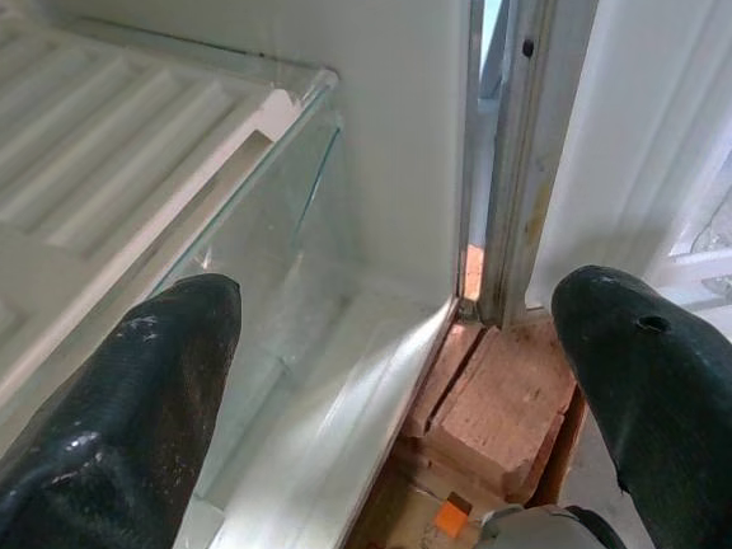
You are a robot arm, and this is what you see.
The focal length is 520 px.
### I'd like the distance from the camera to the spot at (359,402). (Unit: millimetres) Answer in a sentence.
The spot at (359,402) sits 413 mm from the camera.

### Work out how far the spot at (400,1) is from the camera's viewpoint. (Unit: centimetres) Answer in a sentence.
Looking through the camera, the spot at (400,1) is about 26.2 cm away.

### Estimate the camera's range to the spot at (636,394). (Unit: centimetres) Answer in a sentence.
Measured from the camera, the spot at (636,394) is 7.6 cm away.

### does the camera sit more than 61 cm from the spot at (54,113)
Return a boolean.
false

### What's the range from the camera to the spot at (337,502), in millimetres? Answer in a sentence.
Seen from the camera, the spot at (337,502) lies at a depth of 374 mm.

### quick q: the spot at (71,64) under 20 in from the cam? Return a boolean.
true

